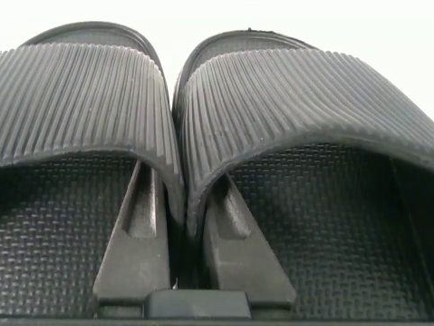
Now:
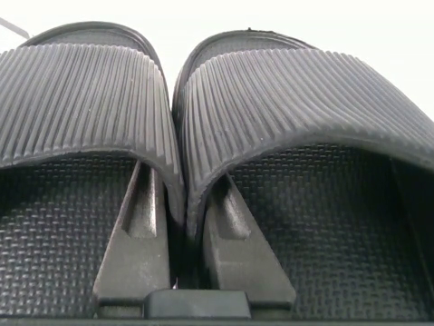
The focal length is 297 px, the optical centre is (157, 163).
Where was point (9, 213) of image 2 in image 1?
moved
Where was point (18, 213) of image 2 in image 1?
moved
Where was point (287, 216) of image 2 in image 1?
moved
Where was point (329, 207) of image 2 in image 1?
moved
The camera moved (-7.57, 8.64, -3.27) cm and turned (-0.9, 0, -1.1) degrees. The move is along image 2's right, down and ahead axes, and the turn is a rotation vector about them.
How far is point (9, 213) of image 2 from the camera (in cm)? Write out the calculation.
Match in image 1: it moved, so can't triangulate
Depth by eye ≈ 11.5 cm
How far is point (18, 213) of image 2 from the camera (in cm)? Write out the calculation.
Match in image 1: it moved, so can't triangulate
Depth by eye ≈ 11.4 cm
